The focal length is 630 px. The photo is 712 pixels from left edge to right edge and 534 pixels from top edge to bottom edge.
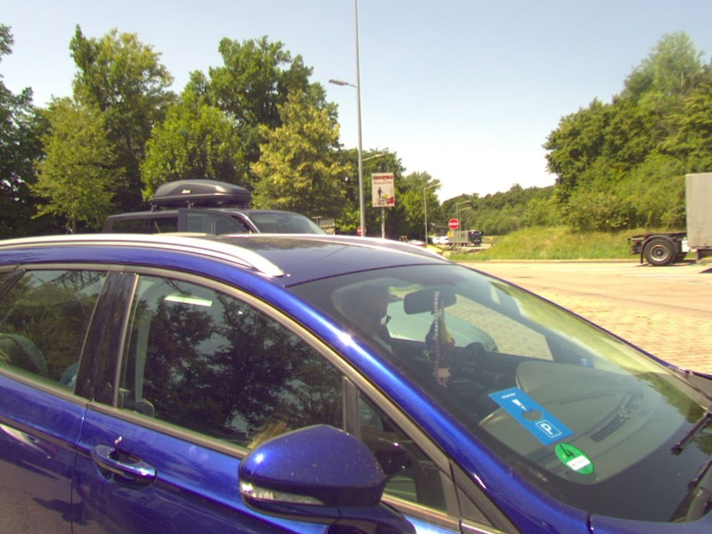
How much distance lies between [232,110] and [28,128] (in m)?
35.6

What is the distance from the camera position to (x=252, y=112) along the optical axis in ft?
229

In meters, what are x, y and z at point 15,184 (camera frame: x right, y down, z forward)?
(-21.03, -4.93, 36.01)

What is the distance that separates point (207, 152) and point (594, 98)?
1256 inches

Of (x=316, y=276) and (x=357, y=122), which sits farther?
(x=357, y=122)

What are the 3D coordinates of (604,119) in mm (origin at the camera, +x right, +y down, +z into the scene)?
(18280, -10775, 49538)

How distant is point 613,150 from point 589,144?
5.44 ft

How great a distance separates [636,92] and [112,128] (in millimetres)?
40656

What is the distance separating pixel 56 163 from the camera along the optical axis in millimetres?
30486

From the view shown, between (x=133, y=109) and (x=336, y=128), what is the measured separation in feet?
95.7

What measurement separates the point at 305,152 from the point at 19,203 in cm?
2240

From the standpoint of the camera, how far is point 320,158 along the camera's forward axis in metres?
24.4

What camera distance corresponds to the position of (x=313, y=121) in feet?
81.1

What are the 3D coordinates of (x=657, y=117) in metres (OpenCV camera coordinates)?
(21.89, -10.81, 49.52)

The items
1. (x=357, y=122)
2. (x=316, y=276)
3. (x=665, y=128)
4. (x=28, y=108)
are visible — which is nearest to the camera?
(x=316, y=276)

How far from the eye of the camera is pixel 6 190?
37951 mm

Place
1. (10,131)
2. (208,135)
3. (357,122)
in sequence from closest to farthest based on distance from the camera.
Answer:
(357,122) < (208,135) < (10,131)

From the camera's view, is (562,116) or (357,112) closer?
(357,112)

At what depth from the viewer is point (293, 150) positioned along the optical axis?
943 inches

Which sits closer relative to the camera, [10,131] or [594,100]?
[10,131]

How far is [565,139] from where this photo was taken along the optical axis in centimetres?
4994

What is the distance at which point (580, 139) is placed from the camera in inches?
1908

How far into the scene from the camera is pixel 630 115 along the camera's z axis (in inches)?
2006
